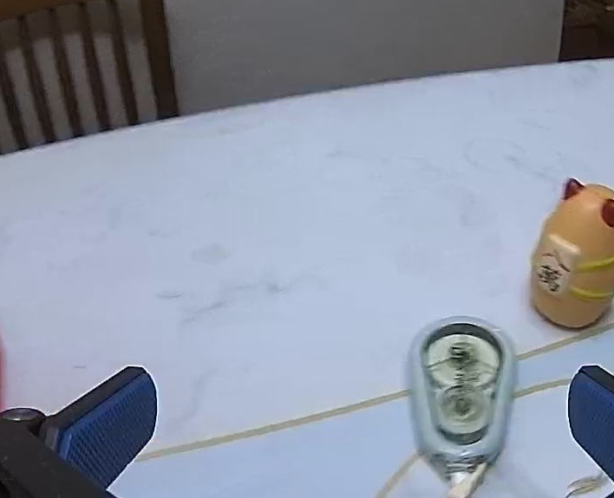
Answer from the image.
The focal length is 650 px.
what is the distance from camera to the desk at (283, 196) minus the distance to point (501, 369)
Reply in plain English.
141 mm behind.

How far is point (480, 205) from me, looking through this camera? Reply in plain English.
Point (480, 205) sits about 402 mm away.

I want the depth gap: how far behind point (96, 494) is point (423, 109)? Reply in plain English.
Close to 419 mm.

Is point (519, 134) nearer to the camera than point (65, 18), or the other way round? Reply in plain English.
Closer: point (519, 134)

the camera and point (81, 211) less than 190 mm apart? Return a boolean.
false

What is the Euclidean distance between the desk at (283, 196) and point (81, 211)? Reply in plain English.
Just about 141 mm.

